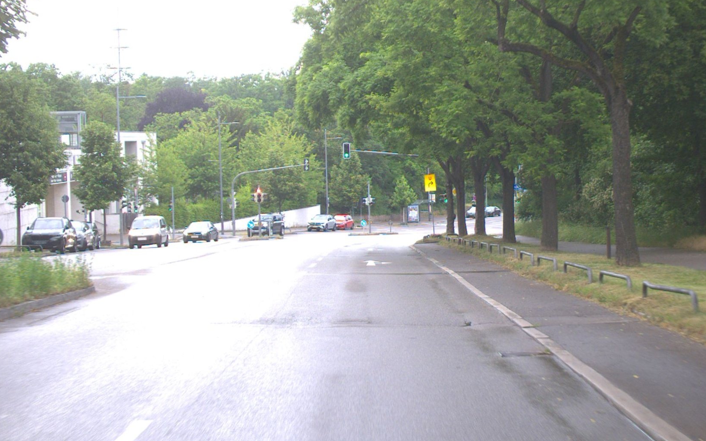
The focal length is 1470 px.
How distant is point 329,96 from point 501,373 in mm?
32135

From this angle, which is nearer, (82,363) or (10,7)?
(82,363)

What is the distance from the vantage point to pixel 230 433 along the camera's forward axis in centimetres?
982

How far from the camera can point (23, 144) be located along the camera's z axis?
64.6 metres

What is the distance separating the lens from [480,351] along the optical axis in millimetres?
15759

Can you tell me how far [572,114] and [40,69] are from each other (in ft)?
113

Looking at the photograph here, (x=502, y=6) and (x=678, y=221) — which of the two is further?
(x=678, y=221)

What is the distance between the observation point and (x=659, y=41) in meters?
32.8

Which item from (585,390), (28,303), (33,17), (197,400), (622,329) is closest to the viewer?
(197,400)

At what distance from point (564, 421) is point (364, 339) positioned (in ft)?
21.0

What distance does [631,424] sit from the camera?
10.1m

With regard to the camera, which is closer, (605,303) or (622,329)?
(622,329)

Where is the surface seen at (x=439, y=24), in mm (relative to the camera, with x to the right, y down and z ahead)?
(2100, -4728, 35710)

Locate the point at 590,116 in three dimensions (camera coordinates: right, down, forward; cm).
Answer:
(649, -284, 4017)

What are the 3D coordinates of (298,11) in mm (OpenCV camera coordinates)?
(-1427, -5421, 38472)

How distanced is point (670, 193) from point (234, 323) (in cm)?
3144

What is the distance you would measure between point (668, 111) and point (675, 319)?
23990 millimetres

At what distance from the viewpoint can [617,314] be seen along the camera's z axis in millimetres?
19489

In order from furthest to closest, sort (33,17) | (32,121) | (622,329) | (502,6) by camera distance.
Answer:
(32,121), (502,6), (33,17), (622,329)

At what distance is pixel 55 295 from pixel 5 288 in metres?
1.92

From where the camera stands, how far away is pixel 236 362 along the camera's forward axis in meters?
14.2

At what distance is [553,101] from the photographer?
38.3 m

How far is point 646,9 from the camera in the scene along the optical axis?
26.4 metres
